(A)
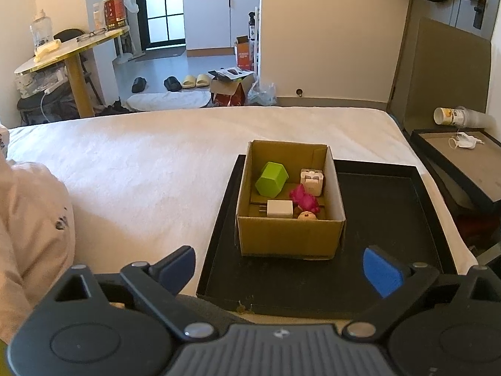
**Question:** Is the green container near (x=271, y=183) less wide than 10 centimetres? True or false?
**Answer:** true

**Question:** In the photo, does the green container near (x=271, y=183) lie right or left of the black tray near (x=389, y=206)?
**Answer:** left

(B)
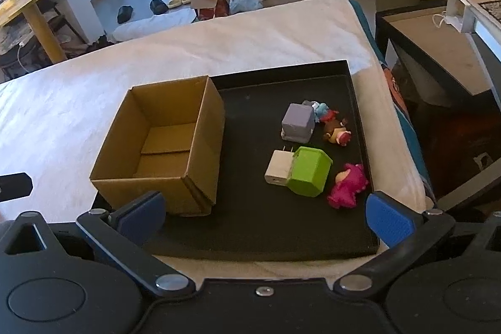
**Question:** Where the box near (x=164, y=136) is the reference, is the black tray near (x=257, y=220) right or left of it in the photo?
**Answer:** right

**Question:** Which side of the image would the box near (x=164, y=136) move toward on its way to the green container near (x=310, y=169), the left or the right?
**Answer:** right

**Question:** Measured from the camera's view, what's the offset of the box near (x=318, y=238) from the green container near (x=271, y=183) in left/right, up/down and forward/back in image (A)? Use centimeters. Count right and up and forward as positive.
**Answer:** 6.9, -7.6, -11.1

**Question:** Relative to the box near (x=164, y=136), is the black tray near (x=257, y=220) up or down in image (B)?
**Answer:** down

